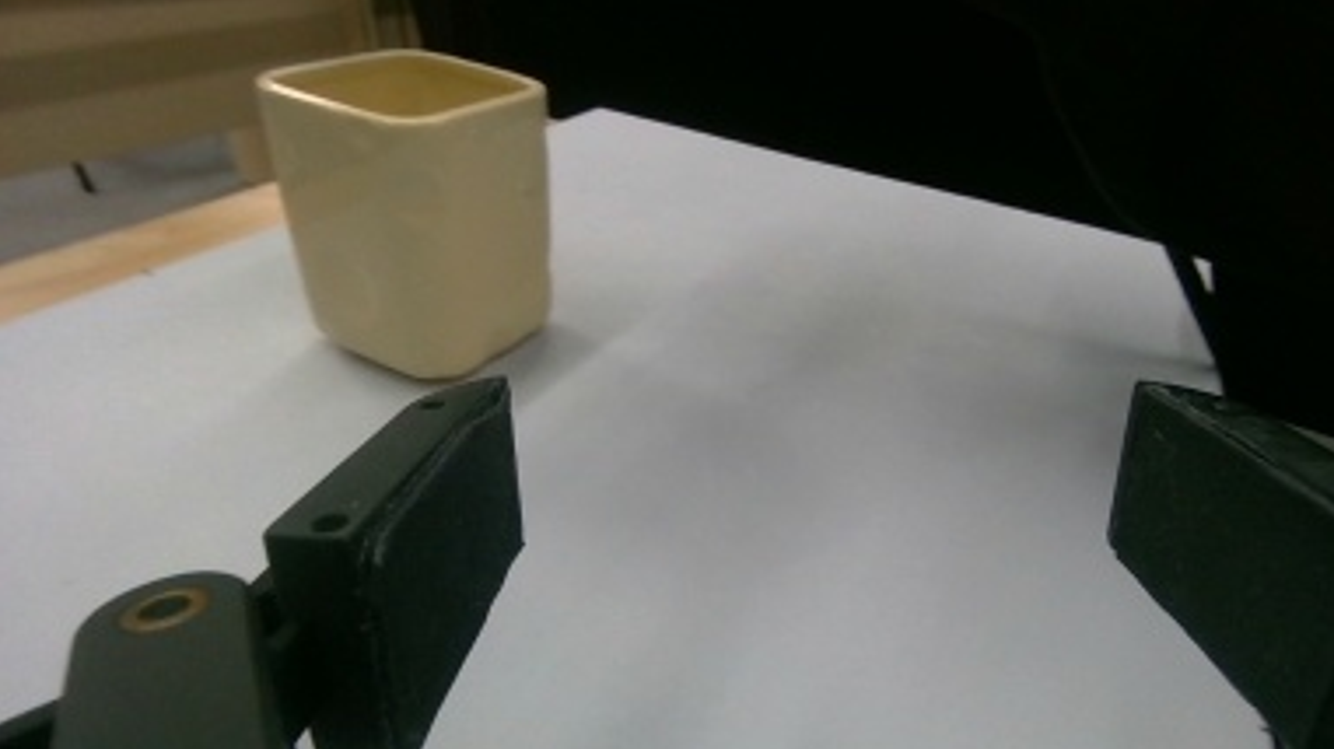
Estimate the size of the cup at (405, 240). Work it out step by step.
Physical size ≈ 13.7 cm
Edge pixels: (399, 50), (410, 372)
Size in pixels = sqrt((410 - 399)^2 + (372 - 50)^2) = 322 px
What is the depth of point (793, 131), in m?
1.01
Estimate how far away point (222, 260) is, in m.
0.39
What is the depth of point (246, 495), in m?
0.26
